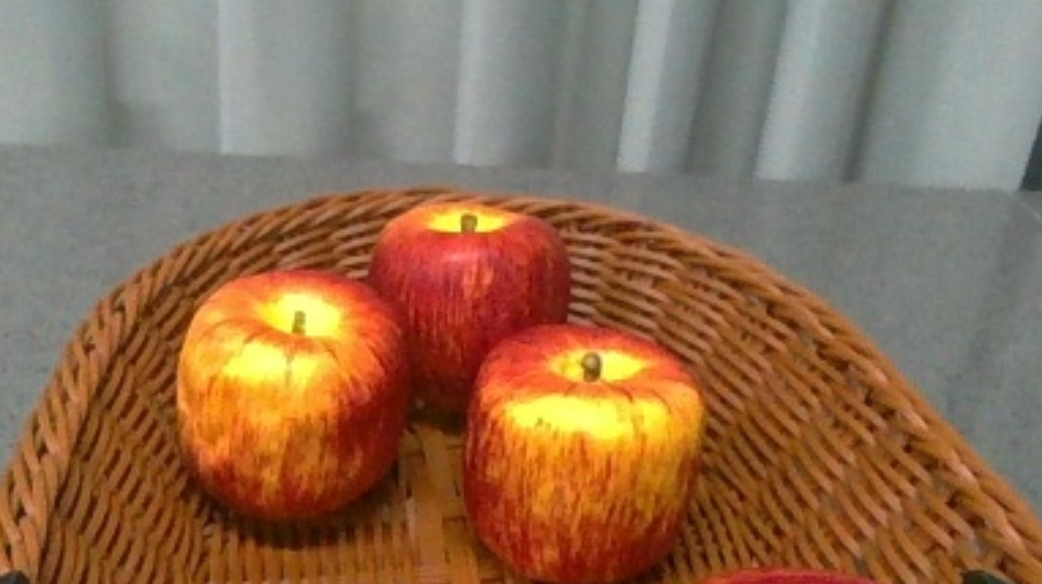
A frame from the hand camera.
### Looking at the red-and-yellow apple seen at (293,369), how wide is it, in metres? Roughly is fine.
0.06 m wide.

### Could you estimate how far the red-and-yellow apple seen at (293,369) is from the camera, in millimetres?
That's 292 mm.

